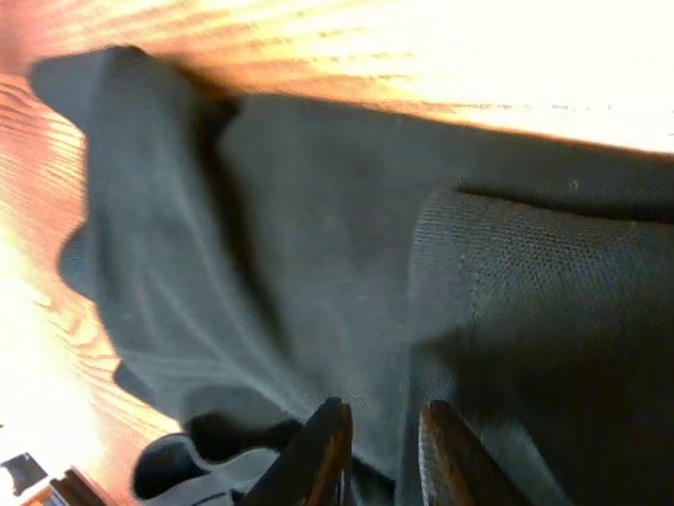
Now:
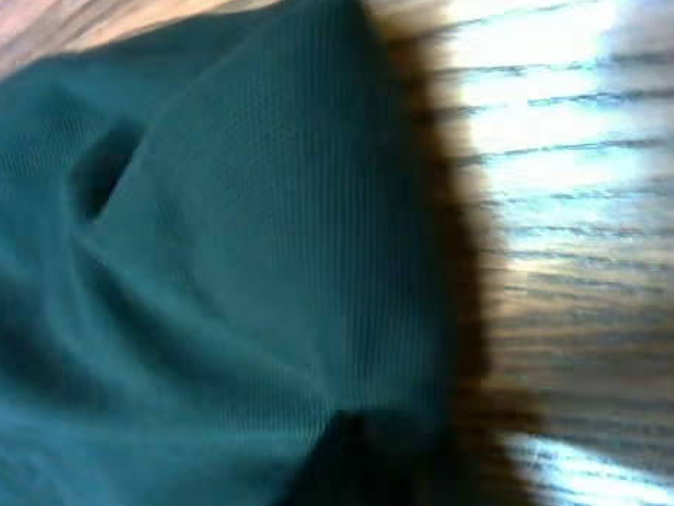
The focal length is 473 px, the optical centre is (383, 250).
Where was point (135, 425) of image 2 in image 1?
out of view
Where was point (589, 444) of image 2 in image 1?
out of view
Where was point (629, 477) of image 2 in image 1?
out of view
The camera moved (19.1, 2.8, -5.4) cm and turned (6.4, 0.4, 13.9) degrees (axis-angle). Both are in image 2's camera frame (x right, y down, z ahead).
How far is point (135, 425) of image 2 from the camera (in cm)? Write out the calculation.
Match in image 1: out of view, so can't triangulate
Depth ≈ 12.0 cm
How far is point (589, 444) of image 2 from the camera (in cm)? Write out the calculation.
Match in image 1: out of view, so can't triangulate
Depth ≈ 8.7 cm
